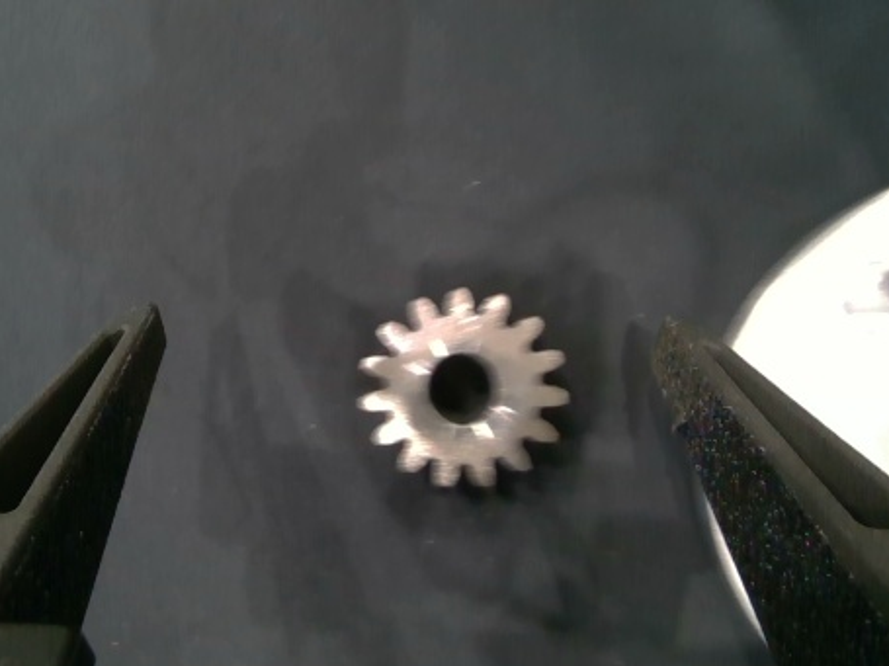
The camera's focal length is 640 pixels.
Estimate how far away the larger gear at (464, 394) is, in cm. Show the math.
True size ≈ 4.5 cm
Opposite edges: (464, 290), (464, 473)
Apparent size = 473 - 290 = 183 px
Depth = focal length × true size / apparent size = 640 × 4.5 / 183 = 15.7 cm
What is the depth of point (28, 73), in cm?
17.2
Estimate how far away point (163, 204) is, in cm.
16.9
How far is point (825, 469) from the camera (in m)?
0.088
